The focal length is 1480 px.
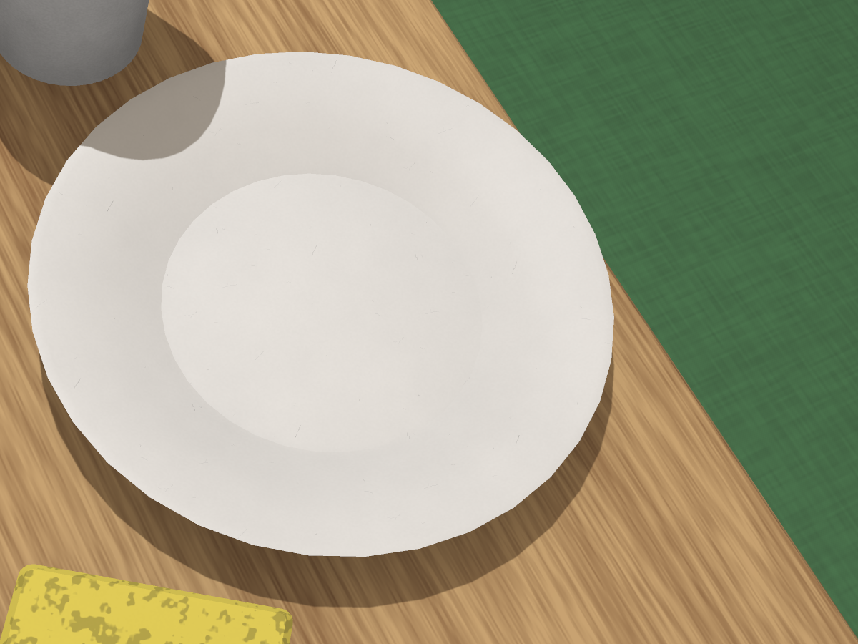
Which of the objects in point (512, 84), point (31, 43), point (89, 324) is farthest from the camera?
point (512, 84)

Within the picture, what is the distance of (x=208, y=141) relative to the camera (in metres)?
0.467

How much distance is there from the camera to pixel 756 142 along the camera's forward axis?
5.088ft

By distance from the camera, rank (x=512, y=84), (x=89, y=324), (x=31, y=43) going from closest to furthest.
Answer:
1. (x=89, y=324)
2. (x=31, y=43)
3. (x=512, y=84)

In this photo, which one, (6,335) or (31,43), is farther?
(31,43)

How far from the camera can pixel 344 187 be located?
1.563 feet

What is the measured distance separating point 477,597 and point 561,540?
0.105 ft

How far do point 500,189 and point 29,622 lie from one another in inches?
7.92

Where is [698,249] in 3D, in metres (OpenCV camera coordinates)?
(0.267, -0.072, 1.466)

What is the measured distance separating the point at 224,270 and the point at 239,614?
118mm

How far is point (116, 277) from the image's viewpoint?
0.437 m

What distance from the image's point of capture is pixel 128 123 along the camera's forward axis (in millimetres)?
456

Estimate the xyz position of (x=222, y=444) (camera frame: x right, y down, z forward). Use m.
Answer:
(-0.058, 0.034, 0.418)

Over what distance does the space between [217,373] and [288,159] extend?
0.264 ft

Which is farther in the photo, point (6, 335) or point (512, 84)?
point (512, 84)

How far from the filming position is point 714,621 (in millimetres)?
429

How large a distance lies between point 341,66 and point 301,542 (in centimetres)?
16.6

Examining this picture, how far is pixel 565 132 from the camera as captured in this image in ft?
4.950

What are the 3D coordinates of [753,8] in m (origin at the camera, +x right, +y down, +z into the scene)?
(0.361, -0.349, 1.651)

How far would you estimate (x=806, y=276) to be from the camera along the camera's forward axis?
58.03 inches

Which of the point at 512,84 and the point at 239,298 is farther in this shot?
the point at 512,84

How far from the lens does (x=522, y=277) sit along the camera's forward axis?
1.523ft

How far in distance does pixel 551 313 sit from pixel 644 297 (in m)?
0.983
